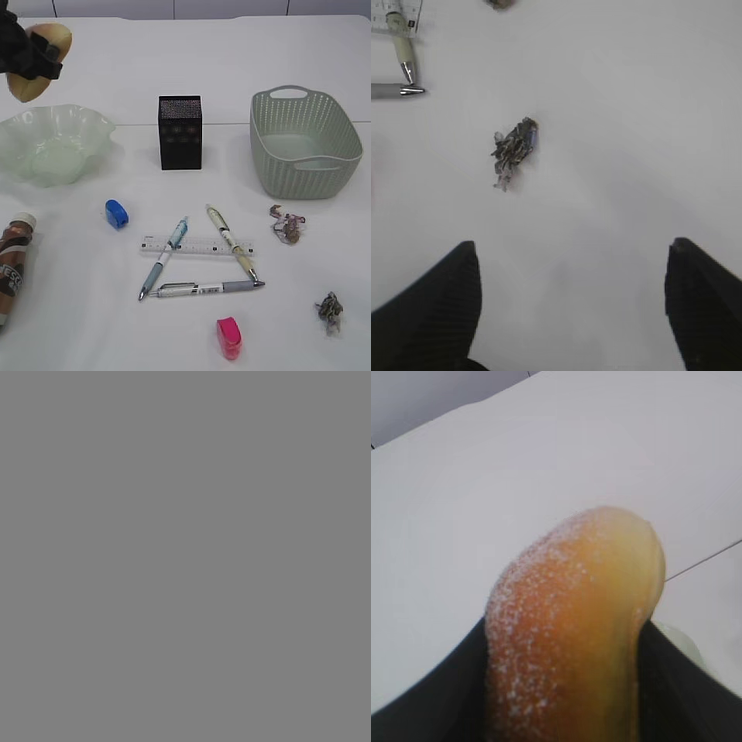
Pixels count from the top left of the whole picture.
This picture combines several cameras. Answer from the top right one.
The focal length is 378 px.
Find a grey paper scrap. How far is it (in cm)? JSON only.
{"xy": [513, 149], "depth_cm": 27.0}
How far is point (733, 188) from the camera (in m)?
0.265
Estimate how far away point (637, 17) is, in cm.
27.8
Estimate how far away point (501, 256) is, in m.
0.284
